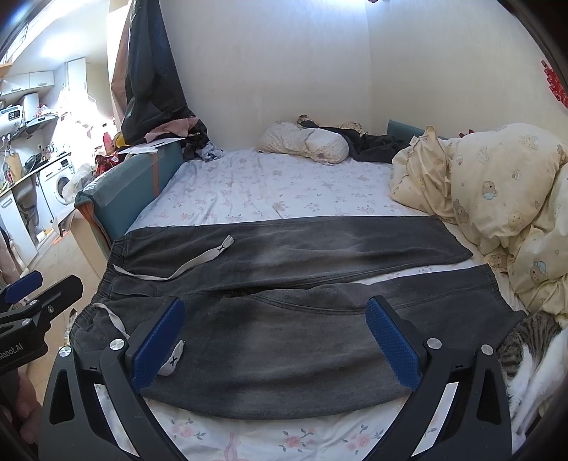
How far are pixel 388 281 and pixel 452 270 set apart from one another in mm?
184

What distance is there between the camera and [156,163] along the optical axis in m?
0.793

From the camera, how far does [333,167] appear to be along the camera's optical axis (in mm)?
1024

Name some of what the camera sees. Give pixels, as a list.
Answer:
- tabby cat [525,347]

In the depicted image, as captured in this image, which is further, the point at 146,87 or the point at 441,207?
the point at 146,87

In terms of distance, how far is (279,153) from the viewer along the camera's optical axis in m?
1.261

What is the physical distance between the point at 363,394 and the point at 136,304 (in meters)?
0.422

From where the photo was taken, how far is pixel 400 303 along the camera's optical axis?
1.126 ft

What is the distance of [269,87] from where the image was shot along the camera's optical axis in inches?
51.81

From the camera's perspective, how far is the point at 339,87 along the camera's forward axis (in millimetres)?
1356

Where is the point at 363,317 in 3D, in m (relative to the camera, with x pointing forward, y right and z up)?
(0.339, 0.153, -0.143)

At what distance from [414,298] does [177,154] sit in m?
1.248

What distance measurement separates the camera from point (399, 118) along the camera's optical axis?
1198 millimetres

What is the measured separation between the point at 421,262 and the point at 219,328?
0.446 meters

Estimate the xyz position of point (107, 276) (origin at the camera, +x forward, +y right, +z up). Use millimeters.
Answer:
(396, -396, -96)

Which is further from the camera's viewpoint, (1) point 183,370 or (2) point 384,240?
(2) point 384,240

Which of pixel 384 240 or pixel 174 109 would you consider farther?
pixel 174 109

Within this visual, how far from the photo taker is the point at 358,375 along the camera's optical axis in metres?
0.254
